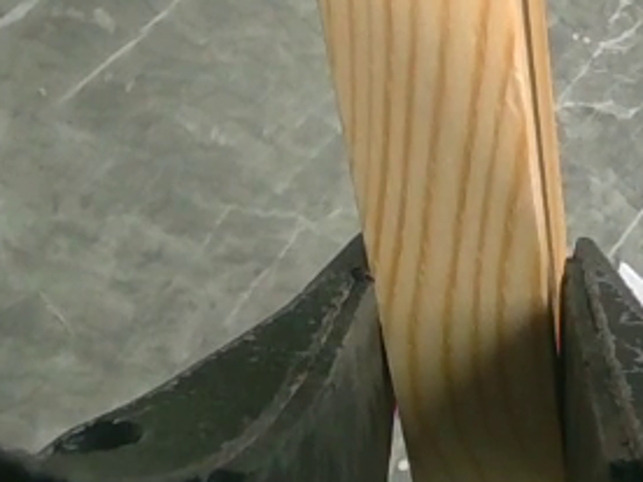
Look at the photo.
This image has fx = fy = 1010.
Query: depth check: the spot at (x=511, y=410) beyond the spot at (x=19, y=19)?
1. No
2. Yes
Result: 1. No
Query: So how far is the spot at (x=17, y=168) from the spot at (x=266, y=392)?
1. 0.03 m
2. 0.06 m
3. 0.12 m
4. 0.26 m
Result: 4. 0.26 m
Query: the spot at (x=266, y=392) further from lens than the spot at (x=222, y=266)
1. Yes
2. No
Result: 2. No
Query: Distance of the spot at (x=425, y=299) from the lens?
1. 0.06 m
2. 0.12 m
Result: 2. 0.12 m
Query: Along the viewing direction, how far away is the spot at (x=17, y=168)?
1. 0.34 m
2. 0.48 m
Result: 1. 0.34 m
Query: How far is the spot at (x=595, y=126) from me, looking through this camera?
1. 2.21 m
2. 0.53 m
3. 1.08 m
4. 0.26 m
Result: 2. 0.53 m
